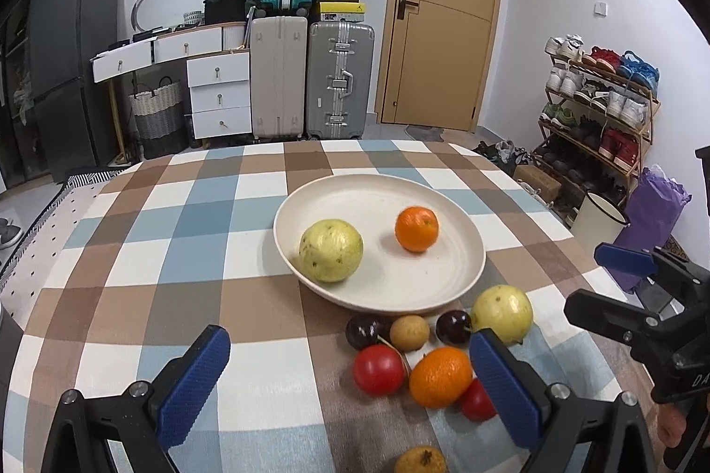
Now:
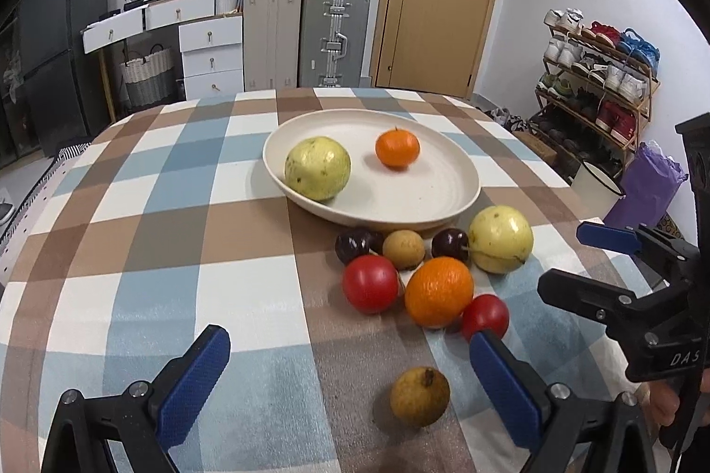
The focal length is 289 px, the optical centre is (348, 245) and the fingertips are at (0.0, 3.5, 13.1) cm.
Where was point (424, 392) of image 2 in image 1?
[422, 470]
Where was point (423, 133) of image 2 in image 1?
[430, 198]
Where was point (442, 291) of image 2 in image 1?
[442, 383]
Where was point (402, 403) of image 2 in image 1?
out of view
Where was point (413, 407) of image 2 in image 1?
out of view
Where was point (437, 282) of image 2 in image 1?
[438, 375]
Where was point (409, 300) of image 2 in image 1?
[412, 388]
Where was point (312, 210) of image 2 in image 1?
[324, 296]
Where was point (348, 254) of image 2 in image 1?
[358, 341]
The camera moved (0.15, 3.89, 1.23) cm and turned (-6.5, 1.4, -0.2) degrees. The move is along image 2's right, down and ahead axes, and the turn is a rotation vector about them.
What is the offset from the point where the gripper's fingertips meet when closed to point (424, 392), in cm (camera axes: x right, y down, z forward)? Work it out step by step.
In image 1: (422, 470)
Lens distortion: too large to triangulate
Depth: about 11.5 cm
Right of the camera: about 3.4 cm
Down from the camera: about 6.7 cm
From the fingertips = (right, down, depth) - fingertips = (3.4, 6.7, 11.5) - (0.0, 3.5, 13.1) = (3.4, 3.2, -1.6) cm
Would closing now pinch that exact spot? no
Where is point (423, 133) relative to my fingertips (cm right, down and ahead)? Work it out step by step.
In image 1: (430, 198)
Lens distortion: too large to triangulate
Depth: about 31.5 cm
Right of the camera: about 8.8 cm
Down from the camera: about -13.3 cm
From the fingertips = (right, down, depth) - fingertips = (8.8, -13.3, 31.5) - (0.0, 3.5, 13.1) = (8.8, -16.8, 18.4) cm
Would closing now pinch that exact spot? no
